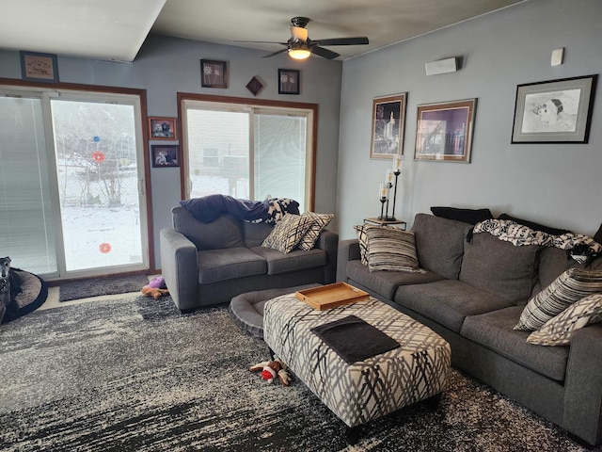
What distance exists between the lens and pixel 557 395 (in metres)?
2.05

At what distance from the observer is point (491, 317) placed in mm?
2496

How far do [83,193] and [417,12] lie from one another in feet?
12.4

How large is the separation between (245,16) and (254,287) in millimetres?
2508

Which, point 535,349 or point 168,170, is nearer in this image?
point 535,349

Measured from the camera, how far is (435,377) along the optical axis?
6.89 feet

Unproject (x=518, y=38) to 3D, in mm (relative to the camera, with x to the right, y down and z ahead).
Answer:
(1778, -1532, 3211)

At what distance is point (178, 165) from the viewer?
4.54 meters

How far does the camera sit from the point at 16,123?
12.6 feet

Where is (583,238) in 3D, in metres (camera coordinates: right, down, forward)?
(1.92, 0.09, 2.67)

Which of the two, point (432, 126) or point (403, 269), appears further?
point (432, 126)

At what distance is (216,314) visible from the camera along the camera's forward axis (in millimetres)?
3494

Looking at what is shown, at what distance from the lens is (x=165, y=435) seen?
199cm

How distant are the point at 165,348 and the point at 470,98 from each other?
3392 mm

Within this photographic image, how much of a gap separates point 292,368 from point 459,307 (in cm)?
120

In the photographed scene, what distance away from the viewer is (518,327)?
2.32m

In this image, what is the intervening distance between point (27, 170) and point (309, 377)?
3570mm

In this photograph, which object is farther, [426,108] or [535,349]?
[426,108]

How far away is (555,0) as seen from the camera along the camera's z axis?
2928 mm

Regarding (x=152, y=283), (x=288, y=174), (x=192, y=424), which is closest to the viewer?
(x=192, y=424)

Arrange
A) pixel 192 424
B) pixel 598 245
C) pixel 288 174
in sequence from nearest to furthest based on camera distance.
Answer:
pixel 192 424 → pixel 598 245 → pixel 288 174

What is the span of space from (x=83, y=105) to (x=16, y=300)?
2025 millimetres

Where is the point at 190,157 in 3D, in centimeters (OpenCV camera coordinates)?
(-131, -81, 465)
